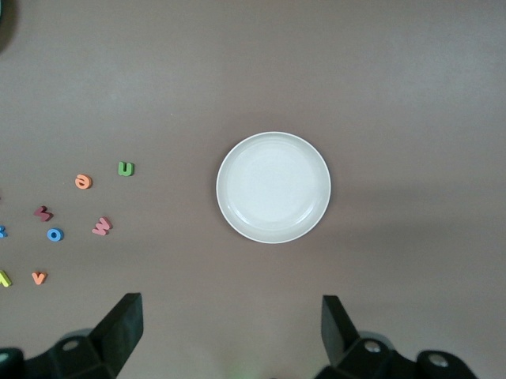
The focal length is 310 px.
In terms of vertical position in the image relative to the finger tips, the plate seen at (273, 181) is further up.
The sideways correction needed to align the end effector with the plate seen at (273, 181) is 47 mm right.
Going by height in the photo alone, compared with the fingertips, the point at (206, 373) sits lower.
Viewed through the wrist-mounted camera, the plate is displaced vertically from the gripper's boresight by 31 mm up.
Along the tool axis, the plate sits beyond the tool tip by 388 mm.
